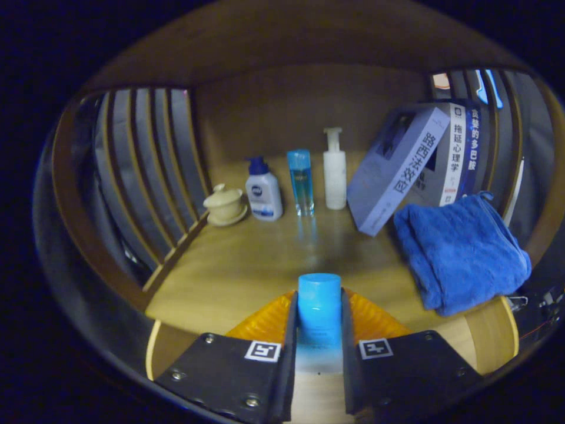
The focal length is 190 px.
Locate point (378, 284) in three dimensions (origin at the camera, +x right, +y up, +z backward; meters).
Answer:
(0.111, -0.100, -0.194)

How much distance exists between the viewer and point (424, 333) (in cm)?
4.9

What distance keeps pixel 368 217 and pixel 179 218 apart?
0.33 m

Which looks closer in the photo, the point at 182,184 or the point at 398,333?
the point at 398,333

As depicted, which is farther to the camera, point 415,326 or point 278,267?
point 278,267

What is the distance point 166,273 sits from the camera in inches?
10.50

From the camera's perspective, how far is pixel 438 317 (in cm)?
12.3

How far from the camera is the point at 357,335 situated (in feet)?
0.22

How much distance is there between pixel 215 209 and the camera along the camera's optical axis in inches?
14.20

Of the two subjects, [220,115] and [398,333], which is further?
[220,115]

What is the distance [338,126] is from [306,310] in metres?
0.38

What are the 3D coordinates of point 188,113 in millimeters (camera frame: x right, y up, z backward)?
(-223, 245, -336)

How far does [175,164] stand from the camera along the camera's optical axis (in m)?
0.32

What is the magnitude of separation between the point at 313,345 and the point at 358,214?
0.25 metres

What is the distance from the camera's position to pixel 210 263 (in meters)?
0.29

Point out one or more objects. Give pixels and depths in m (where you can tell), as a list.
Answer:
- clear blue bottle (301,181)
- white-and-blue bottle (263,191): 0.347 m
- wooden countertop (245,265): 0.273 m
- lidded cup (225,204): 0.356 m
- folded blue towel (459,253): 0.131 m
- white pump bottle (334,171): 0.345 m

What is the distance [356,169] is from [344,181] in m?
0.06

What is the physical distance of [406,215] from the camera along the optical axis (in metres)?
0.22
